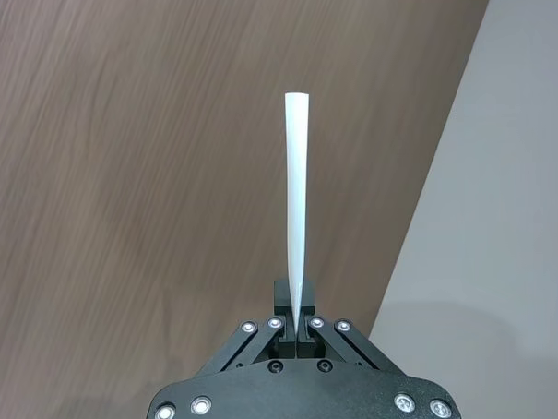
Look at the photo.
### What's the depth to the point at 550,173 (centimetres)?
Somewhere near 60.7 centimetres.

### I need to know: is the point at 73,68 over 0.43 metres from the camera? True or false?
False.

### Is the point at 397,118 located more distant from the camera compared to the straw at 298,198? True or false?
True.

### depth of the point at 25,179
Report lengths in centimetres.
The depth is 24.3 centimetres.

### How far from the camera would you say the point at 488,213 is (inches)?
The point at 488,213 sits about 25.6 inches away.

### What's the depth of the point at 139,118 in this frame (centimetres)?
Depth: 29.0 centimetres.

